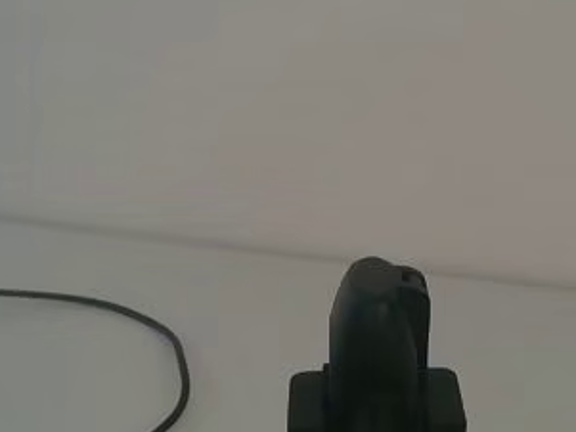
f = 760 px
[INFO] range to the spot at x=312, y=251 (inches): 23
[INFO] the spot at x=488, y=417 observed depth (inches): 14
[INFO] the spot at x=266, y=83 depth (inches): 22
